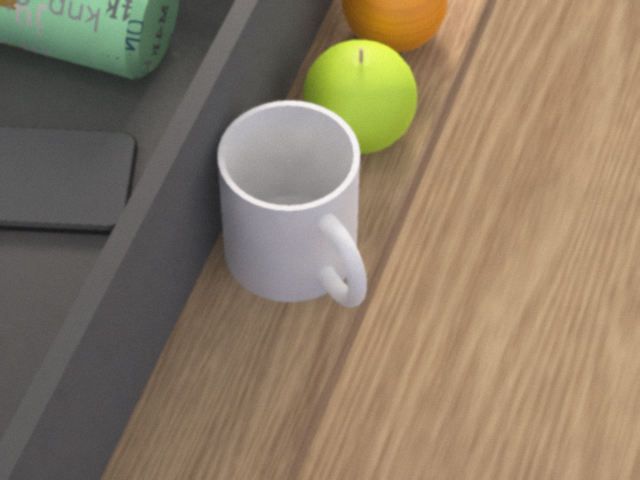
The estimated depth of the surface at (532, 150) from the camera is two hundred twelve centimetres.
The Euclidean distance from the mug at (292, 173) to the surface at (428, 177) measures one hundred twelve centimetres.
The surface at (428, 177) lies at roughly two hundred ten centimetres from the camera.
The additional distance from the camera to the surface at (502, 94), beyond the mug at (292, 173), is one hundred nineteen centimetres.
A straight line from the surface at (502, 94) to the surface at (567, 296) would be thirty-one centimetres long.
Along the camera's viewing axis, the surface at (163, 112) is one hundred four centimetres out.
